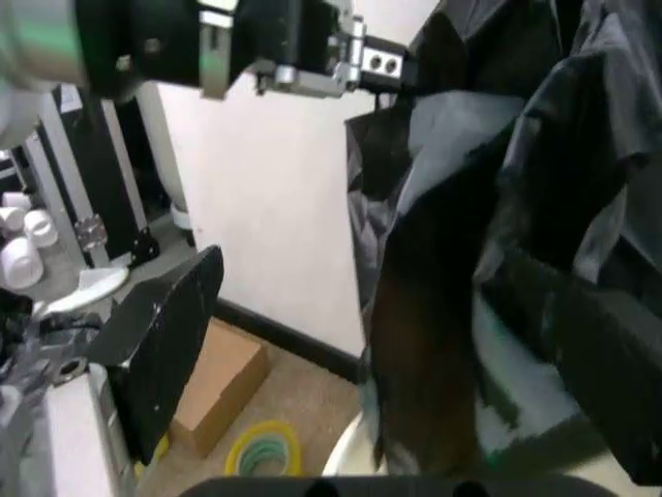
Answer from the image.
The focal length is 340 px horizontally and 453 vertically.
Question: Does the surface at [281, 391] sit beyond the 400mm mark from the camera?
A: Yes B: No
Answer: A

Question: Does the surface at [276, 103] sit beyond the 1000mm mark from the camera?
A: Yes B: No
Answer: B

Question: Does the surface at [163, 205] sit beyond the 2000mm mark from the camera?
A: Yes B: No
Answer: B

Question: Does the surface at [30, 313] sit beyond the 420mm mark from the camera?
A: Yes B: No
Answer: A

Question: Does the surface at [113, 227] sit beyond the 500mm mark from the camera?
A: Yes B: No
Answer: A

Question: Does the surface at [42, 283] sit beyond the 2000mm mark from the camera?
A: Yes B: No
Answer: B

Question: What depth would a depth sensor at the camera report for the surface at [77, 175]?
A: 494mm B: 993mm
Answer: B

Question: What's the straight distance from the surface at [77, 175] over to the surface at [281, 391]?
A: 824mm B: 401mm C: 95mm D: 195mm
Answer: A

